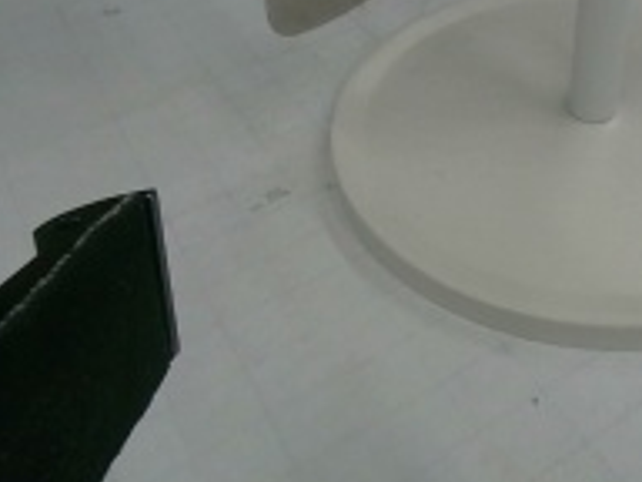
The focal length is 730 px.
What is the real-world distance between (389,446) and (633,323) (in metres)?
0.080

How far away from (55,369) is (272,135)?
9.70 inches

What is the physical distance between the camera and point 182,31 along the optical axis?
0.386 meters

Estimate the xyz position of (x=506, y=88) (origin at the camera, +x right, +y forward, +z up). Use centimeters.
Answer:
(7.7, 29.2, 6.3)

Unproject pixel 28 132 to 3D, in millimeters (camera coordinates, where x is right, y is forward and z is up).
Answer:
(-128, 344, 49)

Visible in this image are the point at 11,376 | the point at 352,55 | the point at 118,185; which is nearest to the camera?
the point at 11,376

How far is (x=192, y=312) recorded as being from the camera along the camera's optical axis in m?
0.256

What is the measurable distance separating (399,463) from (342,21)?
0.241 meters

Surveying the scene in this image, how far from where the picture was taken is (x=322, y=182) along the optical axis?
0.289 metres

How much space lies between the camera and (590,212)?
9.35 inches

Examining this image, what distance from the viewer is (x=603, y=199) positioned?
0.788ft

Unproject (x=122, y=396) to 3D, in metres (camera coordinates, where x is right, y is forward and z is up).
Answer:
(-0.022, 0.087, -0.017)

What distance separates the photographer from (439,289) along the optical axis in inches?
9.17

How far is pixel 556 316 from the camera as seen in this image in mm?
213

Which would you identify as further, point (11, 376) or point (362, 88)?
point (362, 88)

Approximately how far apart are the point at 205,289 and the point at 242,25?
0.582 feet

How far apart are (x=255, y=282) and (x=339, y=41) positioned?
0.500ft

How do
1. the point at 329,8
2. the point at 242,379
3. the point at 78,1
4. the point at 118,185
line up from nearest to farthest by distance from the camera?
the point at 242,379
the point at 329,8
the point at 118,185
the point at 78,1

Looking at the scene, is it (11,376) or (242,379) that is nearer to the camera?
(11,376)

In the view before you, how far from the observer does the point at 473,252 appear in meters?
0.235

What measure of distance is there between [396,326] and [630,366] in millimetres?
74

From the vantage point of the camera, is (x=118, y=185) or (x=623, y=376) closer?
(x=623, y=376)

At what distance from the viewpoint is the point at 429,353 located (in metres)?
0.227
